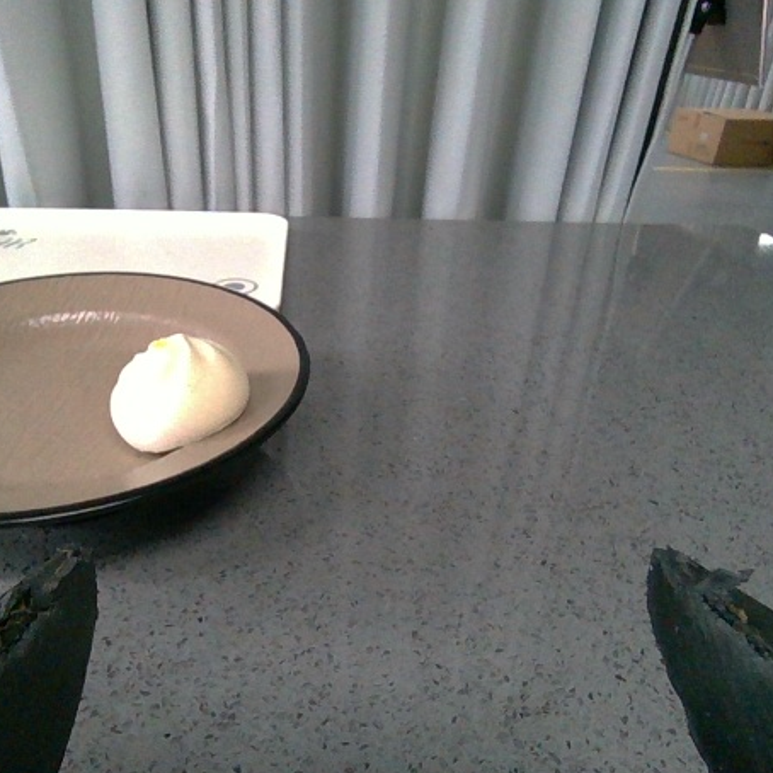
Estimate the straight-line distance from the gripper tips to the small round white steamed bun near (184, 389). In cm, please. Reply in plain English.
Answer:
The distance separating the small round white steamed bun near (184, 389) from the fingertips is 16.9 cm.
